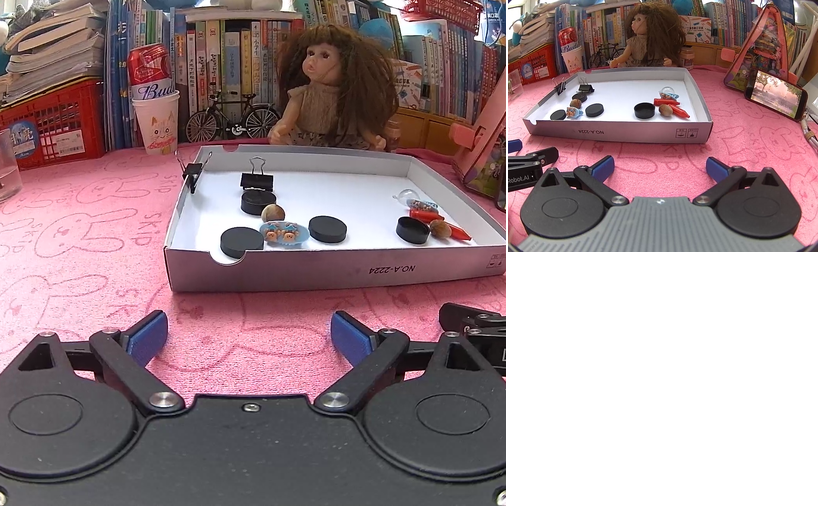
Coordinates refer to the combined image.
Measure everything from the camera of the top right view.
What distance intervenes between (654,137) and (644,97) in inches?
5.16

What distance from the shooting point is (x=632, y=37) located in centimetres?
38.4

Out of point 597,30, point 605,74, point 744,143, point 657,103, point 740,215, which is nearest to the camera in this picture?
point 740,215

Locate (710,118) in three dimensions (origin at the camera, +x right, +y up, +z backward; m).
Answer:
(0.061, 0.006, -0.172)

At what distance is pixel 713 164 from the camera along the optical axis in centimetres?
11.9

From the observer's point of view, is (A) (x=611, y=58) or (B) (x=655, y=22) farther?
(A) (x=611, y=58)

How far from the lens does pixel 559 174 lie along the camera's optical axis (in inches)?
2.63

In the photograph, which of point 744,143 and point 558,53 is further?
point 558,53

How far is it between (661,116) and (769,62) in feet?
0.997

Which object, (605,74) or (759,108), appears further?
(605,74)

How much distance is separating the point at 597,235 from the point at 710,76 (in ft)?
1.478

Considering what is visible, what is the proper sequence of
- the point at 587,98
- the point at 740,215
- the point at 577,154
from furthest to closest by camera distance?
the point at 587,98 > the point at 577,154 > the point at 740,215

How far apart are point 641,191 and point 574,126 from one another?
11.8 cm

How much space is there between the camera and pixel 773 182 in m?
0.062

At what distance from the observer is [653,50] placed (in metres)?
0.368

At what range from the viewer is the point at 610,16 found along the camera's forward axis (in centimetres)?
40.5

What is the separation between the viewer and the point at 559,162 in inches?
5.82

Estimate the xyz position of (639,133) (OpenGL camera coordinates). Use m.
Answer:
(-0.026, -0.011, -0.171)

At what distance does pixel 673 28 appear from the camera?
32.1cm

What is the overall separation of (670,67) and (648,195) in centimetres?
30.1

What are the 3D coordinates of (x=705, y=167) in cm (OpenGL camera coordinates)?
(5.0, -5.0, -15.5)

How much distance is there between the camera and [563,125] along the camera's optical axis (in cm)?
16.4

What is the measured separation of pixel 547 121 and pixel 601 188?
0.168 meters
